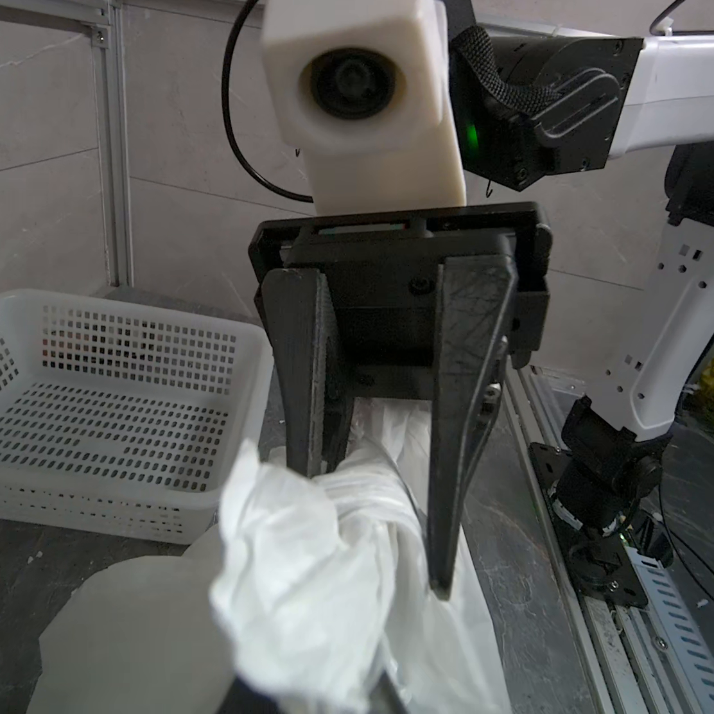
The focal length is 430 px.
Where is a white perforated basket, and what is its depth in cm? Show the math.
Position in the image: (64, 410)
Edge pixels: (21, 520), (53, 293)
Size in the image = √((53 - 21)² + (520 - 293)²) = 229 px
Actual size ≈ 25.6 cm
Distance = focal length · actual size / size in the image = 430 · 25.6 / 229 = 48.1 cm
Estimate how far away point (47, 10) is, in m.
0.567
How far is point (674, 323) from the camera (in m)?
0.376
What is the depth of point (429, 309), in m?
0.139
